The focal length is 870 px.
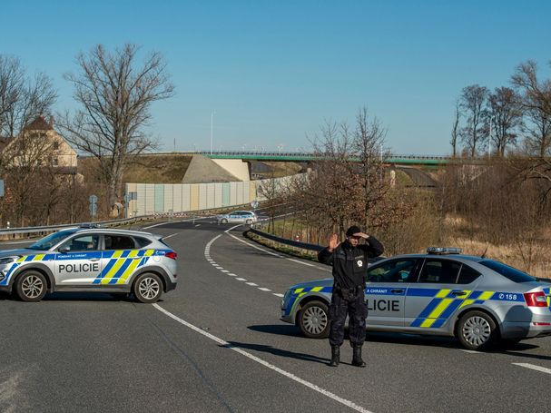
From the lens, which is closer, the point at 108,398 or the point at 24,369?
the point at 108,398

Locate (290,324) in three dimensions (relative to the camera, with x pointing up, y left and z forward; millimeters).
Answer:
(-2014, -263, 14804)

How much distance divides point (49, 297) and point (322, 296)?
848 centimetres

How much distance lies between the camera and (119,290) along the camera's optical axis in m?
18.3

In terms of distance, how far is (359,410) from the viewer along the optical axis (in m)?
7.96

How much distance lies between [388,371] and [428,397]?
62.1 inches

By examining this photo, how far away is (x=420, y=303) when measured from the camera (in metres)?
12.5

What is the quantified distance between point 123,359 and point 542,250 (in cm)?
2874

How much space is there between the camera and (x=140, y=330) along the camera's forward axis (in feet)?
44.9

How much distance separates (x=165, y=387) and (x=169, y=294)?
1146 centimetres

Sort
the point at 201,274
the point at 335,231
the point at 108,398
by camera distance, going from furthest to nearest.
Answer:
the point at 335,231
the point at 201,274
the point at 108,398

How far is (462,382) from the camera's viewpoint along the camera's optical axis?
31.6 ft

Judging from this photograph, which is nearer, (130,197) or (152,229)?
(152,229)

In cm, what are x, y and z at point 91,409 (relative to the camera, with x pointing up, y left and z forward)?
(-182, 165, 776)

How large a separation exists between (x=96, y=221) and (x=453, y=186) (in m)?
25.4

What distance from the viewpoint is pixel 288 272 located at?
28.7 meters

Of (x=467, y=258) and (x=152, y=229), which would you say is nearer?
(x=467, y=258)

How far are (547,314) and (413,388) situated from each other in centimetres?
361

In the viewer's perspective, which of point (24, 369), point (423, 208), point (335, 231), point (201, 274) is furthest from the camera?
point (335, 231)

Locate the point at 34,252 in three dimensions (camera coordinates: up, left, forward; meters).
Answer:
(-0.95, 4.95, 17.87)

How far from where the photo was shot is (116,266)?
1822 cm

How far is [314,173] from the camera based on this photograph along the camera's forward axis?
5108 centimetres

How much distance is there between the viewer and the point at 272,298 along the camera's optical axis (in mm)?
20001
